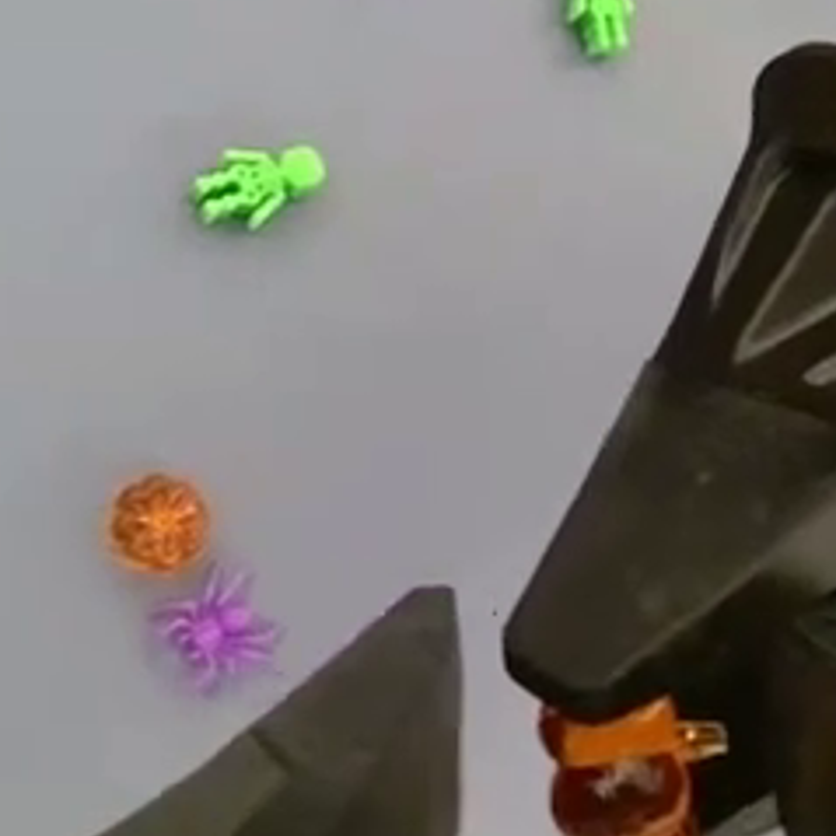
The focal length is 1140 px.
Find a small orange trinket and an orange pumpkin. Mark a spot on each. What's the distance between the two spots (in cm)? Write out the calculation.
Small orange trinket: at (610, 802), depth ≈ 9.4 cm
Orange pumpkin: at (155, 519), depth ≈ 27.0 cm
Gap across the image ≈ 9.1 cm
Depth gap = 27.0 - 9.4 = 17.6 cm
Total distance = √(gap across the image² + depth gap²) = √(9.1² + 17.6²) = 19.8 cm
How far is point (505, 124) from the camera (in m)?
0.344
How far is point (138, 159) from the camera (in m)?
0.290
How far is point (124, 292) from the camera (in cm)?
28.3
